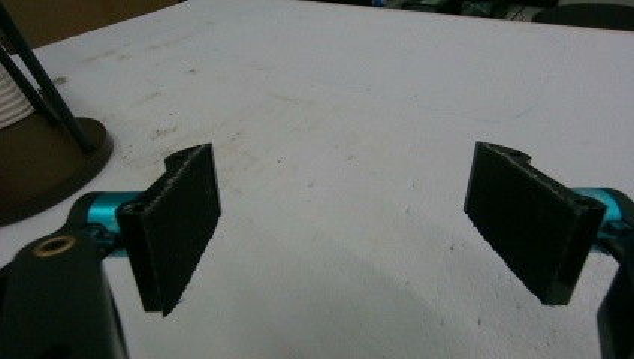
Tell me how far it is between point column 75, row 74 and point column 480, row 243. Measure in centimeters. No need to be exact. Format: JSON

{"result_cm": 43}

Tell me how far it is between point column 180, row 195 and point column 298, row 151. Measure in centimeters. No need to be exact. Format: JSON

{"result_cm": 13}

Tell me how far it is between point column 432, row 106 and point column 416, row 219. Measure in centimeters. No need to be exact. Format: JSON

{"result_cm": 11}

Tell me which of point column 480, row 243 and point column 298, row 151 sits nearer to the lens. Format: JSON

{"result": "point column 480, row 243"}

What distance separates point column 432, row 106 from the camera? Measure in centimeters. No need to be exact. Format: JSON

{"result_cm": 23}

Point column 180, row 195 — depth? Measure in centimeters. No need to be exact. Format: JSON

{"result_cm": 8}

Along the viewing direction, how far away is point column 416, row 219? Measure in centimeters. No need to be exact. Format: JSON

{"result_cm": 16}

